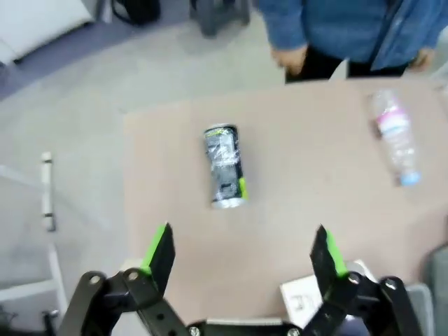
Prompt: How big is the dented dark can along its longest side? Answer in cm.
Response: It's 12.0 cm long.

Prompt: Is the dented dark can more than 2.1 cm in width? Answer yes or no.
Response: Yes

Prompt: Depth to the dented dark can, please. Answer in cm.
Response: I'd say 36.1 cm.

